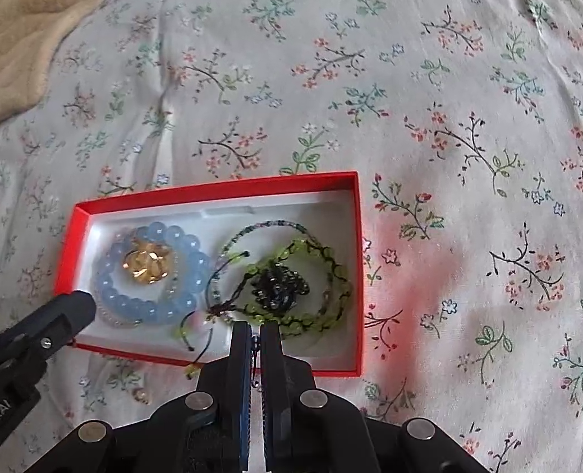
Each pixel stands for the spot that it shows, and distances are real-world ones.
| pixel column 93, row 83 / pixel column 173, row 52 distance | 10.4 centimeters |
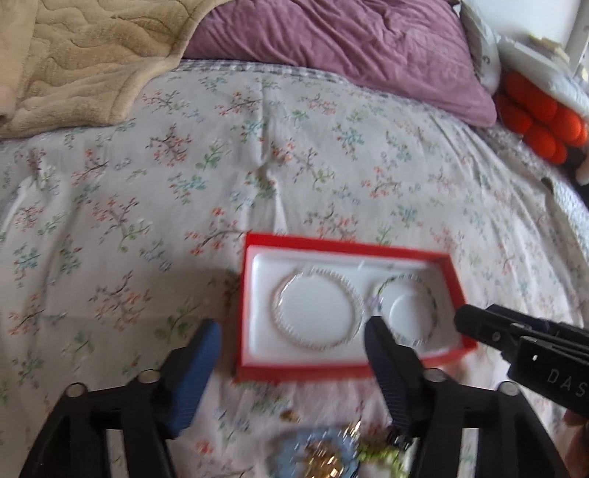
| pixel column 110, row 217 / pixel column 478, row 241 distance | 44.5 centimeters |
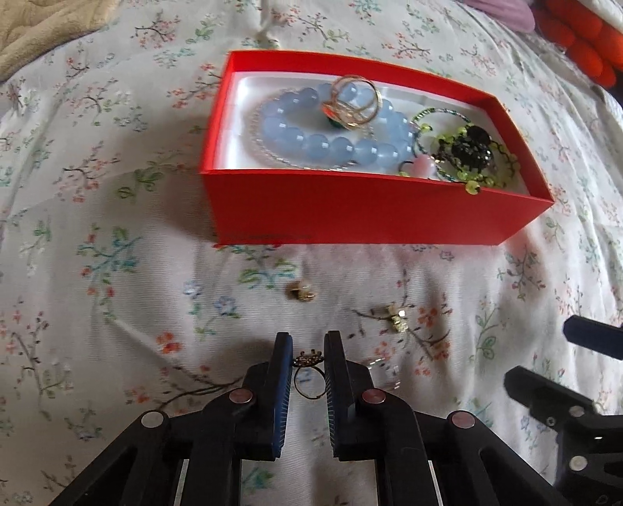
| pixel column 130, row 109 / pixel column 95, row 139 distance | 3.5 centimeters |
